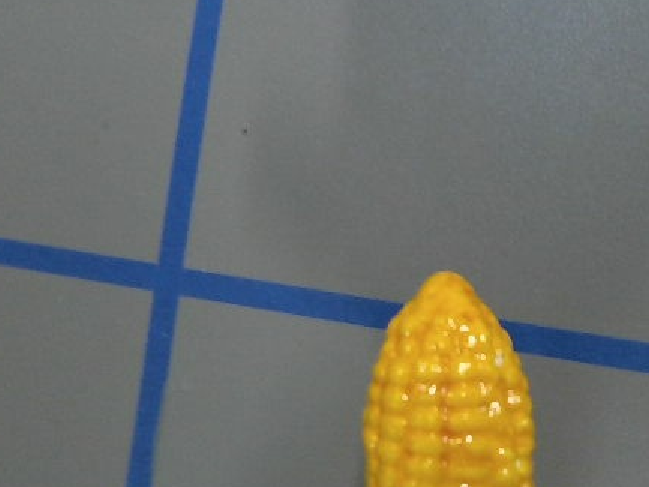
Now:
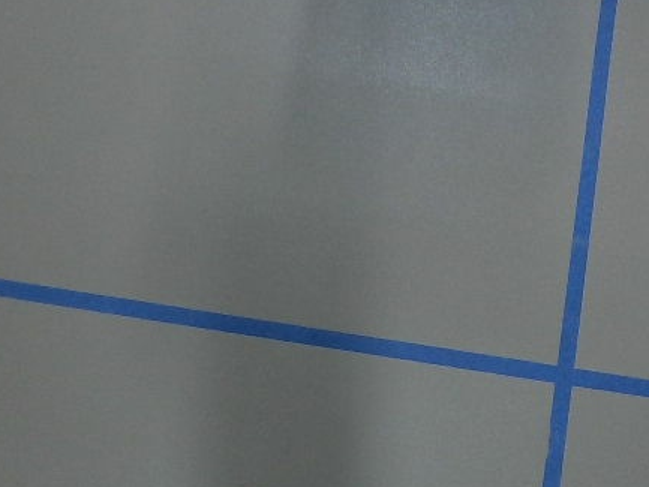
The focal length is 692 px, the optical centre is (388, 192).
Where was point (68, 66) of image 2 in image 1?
out of view
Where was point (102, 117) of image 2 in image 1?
[493, 13]
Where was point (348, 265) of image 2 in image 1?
out of view
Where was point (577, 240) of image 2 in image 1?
out of view
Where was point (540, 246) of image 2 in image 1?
out of view
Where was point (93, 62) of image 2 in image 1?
out of view
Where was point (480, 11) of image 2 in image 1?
out of view
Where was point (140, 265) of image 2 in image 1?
[579, 270]
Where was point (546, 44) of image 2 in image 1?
out of view
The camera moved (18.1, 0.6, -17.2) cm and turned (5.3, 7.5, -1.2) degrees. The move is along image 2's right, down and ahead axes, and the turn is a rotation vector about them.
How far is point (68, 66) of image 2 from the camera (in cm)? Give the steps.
Same point in image 1: out of view, so can't triangulate
Depth by eye ≈ 42.8 cm
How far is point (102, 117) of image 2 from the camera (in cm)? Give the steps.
Same point in image 1: (493, 13)
Lens distortion: small
With the camera's turn undone = (493, 13) rotated by (-5.3, -7.5, 1.2) degrees = (403, 83)
Parallax in x = 403 - 102 = 301 px
Pixels from centre = 403 - 388 = 15 px
Depth = (focal length * move right - pixels from centre * move ahead) / parallax = (692 * 18.1 - 15 * (-17.2)) / 301 = (12525.2 - (-258)) / 301 = 12783.2 / 301 = 42.5 cm
